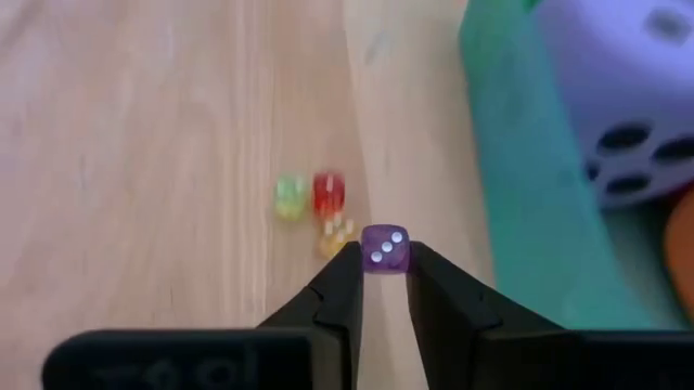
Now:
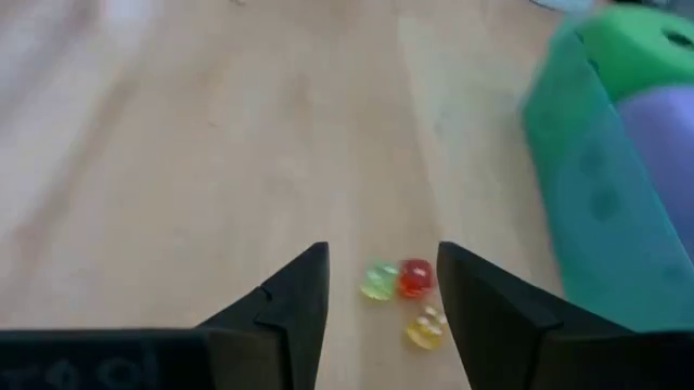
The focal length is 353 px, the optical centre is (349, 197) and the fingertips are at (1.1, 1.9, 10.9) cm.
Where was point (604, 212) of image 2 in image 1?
[516, 116]
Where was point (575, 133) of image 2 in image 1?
[497, 44]
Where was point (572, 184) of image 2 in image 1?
[493, 97]
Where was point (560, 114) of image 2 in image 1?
[486, 28]
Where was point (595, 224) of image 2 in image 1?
[509, 130]
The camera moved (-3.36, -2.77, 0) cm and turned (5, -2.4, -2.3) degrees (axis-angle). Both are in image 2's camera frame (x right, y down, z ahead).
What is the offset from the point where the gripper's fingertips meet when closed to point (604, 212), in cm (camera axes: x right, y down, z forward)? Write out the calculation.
Match in image 1: (516, 116)
Lens distortion: small
Corrected for the turn = (516, 116) rotated by (-5, 2.4, 2.3) degrees = (534, 154)
Parallax in x = 534 - 604 = -70 px
Pixels from centre = 534 - 349 = 185 px
Depth = (focal length · move right - pixels from centre · move ahead) / parallax = (353 · (-3.36) - 185 · 0) / (-70) = (-1186.08 - 0) / (-70) = -1186.08 / (-70) = 16.9 cm
Right of the camera = (x - centre x) · depth / focal length = (604 - 349) · 16.9 / 353 = 12.2 cm
Down from the camera = (y - centre y) · depth / focal length = (212 - 197) · 16.9 / 353 = 0.7 cm
Offset = (right, down, depth) - fingertips = (12.2, 0.7, 16.9) - (1.1, 1.9, 10.9) = (11.1, -1.2, 6.0) cm
Between the fingers? no
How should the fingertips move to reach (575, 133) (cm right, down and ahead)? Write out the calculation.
Match in image 1: (497, 44)
Lens distortion: small
Corrected for the turn = (497, 44) rotated by (-5, 2.4, 2.3) degrees = (515, 83)
Parallax in x = 515 - 575 = -60 px
Pixels from centre = 515 - 349 = 166 px
Depth = (focal length · move right - pixels from centre · move ahead) / parallax = (353 · (-3.36) - 166 · 0) / (-60) = (-1186.08 - 0) / (-60) = -1186.08 / (-60) = 19.8 cm
Right of the camera = (x - centre x) · depth / focal length = (575 - 349) · 19.8 / 353 = 12.7 cm
Down from the camera = (y - centre y) · depth / focal length = (133 - 197) · 19.8 / 353 = -3.6 cm
Offset = (right, down, depth) - fingertips = (12.7, -3.6, 19.8) - (1.1, 1.9, 10.9) = (11.6, -5.5, 8.9) cm
Between the fingers? no
